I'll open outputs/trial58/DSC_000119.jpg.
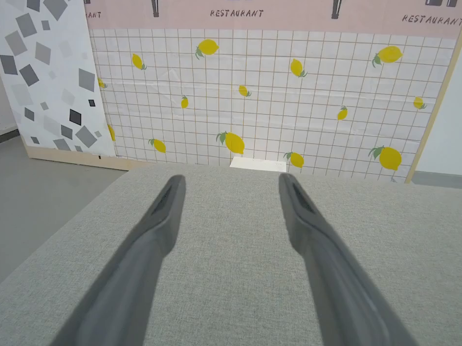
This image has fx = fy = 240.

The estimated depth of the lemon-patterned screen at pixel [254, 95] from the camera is 877 millimeters.
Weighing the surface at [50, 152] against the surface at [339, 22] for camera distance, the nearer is the surface at [339, 22].
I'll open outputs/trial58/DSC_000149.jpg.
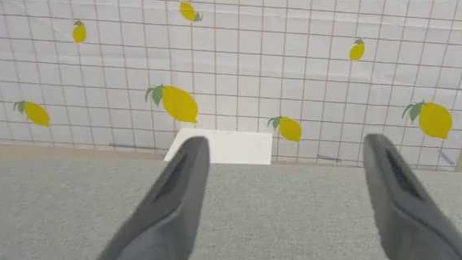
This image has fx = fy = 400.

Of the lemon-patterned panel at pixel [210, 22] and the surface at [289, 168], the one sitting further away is the lemon-patterned panel at pixel [210, 22].
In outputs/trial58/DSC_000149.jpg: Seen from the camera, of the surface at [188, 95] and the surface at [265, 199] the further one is the surface at [188, 95].
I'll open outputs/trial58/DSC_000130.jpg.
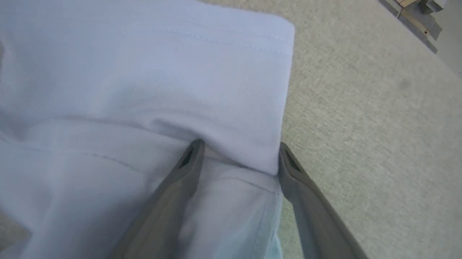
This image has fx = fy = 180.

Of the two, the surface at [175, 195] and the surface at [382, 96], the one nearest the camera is the surface at [175, 195].
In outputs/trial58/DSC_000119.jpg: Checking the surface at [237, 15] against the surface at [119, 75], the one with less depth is the surface at [237, 15].
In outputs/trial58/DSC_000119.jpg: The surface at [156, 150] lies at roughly 1072 millimeters from the camera.
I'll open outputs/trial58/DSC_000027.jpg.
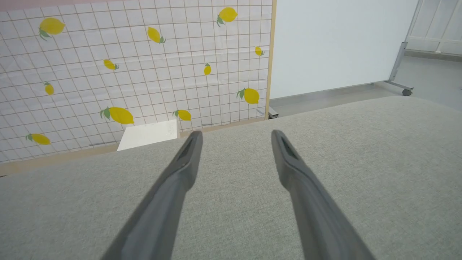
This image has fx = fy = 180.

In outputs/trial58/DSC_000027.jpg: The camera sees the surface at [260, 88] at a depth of 874 millimeters.
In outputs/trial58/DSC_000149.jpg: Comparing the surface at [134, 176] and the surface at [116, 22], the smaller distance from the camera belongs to the surface at [134, 176].
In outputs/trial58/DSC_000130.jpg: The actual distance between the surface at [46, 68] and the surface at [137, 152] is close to 64 millimeters.
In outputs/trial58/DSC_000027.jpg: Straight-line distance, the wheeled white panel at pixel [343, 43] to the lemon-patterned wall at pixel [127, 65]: 1241 millimeters.
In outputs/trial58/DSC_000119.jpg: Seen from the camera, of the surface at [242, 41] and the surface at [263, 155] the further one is the surface at [263, 155].
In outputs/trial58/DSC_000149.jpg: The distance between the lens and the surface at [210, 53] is 859 millimeters.
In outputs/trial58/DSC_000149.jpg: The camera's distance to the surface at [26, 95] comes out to 955 millimeters.
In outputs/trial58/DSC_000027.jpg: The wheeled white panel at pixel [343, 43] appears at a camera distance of 1112 millimeters.
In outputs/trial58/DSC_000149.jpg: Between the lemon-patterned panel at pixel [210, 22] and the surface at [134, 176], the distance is 515 millimeters.
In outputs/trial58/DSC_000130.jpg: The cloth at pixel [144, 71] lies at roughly 90 millimeters from the camera.
